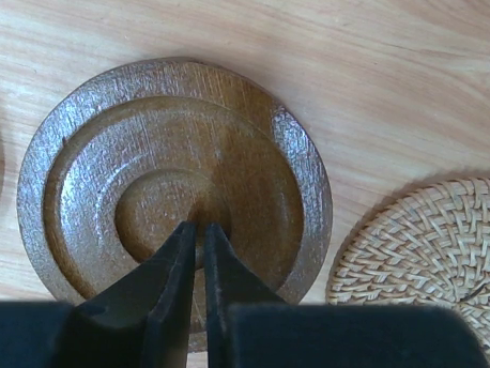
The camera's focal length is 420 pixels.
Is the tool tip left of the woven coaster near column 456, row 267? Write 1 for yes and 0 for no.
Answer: 1
